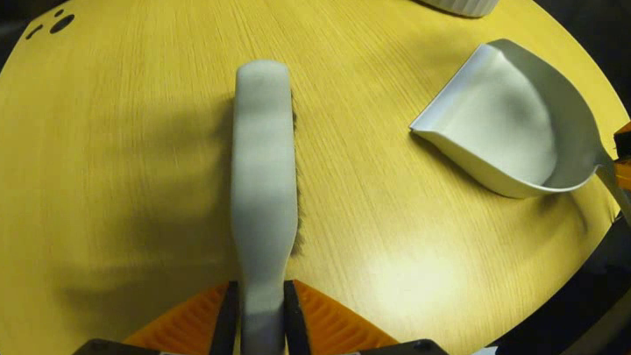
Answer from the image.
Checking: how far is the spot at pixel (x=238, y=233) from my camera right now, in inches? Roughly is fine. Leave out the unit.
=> 4
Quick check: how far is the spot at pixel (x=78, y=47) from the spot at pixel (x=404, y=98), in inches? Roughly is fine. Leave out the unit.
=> 13
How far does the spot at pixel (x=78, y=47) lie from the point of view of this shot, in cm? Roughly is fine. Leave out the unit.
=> 19
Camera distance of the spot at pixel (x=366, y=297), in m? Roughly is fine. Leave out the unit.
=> 0.15
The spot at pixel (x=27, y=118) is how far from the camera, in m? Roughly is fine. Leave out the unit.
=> 0.16
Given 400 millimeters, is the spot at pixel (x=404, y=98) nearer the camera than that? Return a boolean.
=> true
